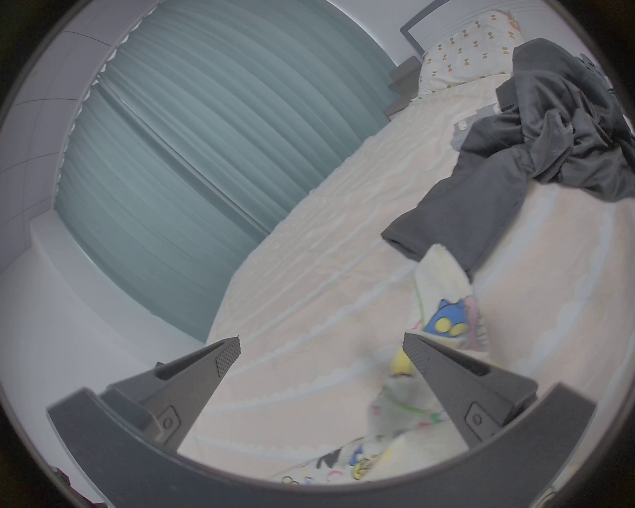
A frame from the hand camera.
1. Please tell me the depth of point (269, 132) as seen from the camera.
96.8 cm
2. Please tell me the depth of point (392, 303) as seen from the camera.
17.6 cm
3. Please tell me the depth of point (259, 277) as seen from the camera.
60.3 cm
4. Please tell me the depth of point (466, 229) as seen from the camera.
12.3 cm
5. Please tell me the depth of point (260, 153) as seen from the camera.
102.1 cm
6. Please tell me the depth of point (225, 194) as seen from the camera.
109.3 cm
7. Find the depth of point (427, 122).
40.6 cm
